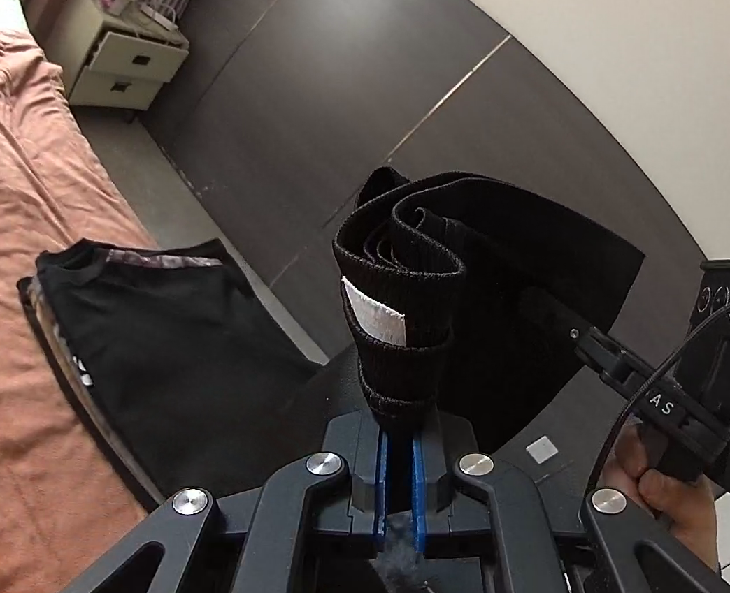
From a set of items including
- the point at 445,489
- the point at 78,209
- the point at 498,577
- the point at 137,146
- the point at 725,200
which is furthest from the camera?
the point at 137,146

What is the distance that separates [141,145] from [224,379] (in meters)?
1.396

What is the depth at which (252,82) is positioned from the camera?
1.292 metres

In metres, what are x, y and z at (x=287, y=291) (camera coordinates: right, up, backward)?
(-0.266, 0.015, -1.468)

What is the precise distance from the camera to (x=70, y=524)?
289 mm

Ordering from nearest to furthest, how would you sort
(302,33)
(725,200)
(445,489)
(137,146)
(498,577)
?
(498,577)
(445,489)
(725,200)
(302,33)
(137,146)

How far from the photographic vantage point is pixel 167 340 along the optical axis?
43.3 cm

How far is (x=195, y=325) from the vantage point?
0.473 m

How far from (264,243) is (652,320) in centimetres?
129.8

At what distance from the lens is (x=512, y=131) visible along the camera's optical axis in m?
1.092

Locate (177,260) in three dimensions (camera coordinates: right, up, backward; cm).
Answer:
(-24.3, 4.3, -51.6)

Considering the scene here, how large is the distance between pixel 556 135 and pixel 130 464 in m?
1.204

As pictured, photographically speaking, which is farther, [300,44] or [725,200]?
[300,44]

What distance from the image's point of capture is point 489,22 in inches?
39.98

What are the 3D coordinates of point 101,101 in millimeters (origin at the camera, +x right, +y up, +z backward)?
(-968, 675, -1218)

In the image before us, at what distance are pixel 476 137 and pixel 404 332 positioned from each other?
1.175 metres

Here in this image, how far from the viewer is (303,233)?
4.541ft

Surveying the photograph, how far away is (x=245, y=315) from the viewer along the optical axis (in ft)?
1.764

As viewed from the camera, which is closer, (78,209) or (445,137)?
(78,209)

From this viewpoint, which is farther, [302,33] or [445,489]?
[302,33]

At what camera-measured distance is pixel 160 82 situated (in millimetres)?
1357

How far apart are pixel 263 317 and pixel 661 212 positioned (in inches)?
44.16

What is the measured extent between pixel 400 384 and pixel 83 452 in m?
0.418
